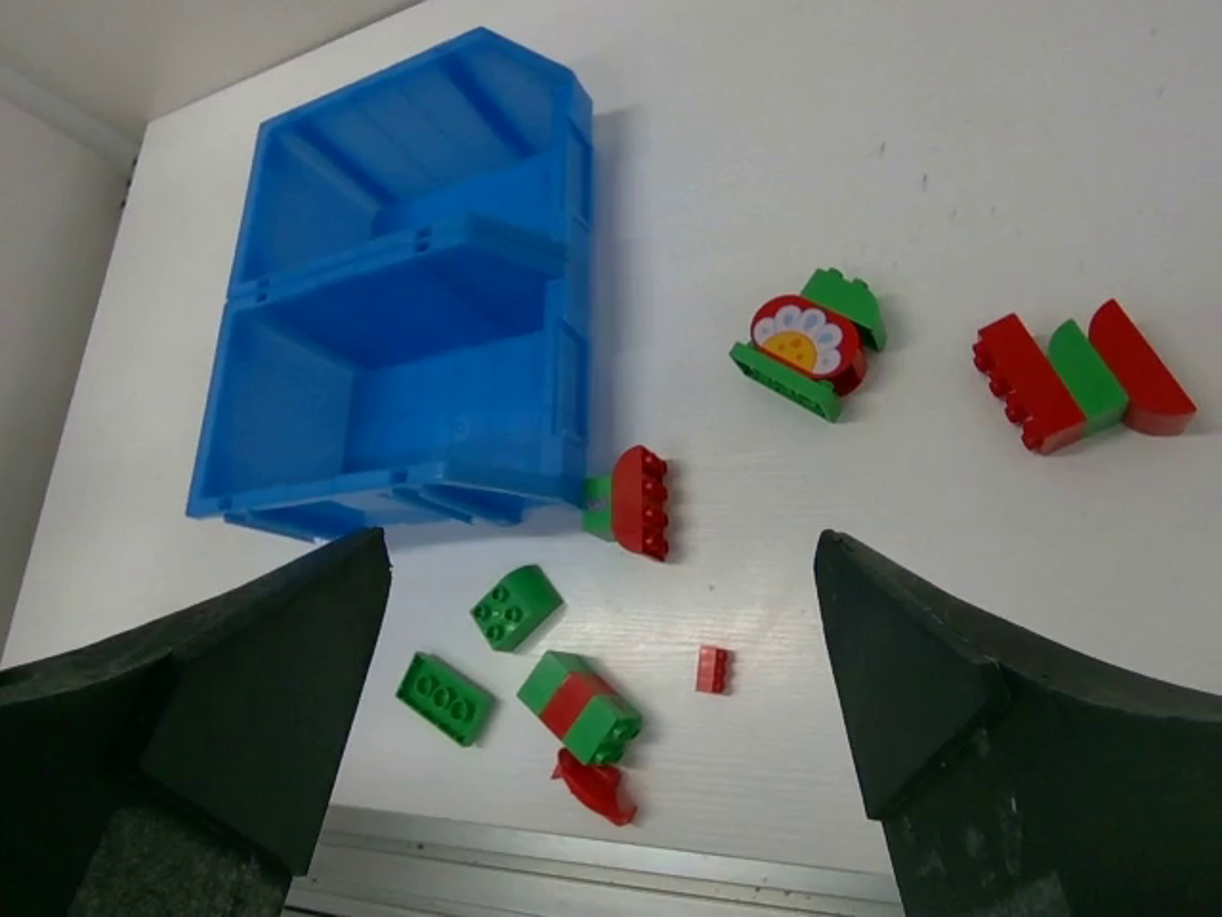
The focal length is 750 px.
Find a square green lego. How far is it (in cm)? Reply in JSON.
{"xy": [608, 725], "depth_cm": 39.3}
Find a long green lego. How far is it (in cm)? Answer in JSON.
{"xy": [842, 295], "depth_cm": 40.5}
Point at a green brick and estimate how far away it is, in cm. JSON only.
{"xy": [443, 696], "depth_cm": 46.8}
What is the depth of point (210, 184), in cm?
77.1
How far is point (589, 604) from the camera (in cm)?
45.3
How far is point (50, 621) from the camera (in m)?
0.676
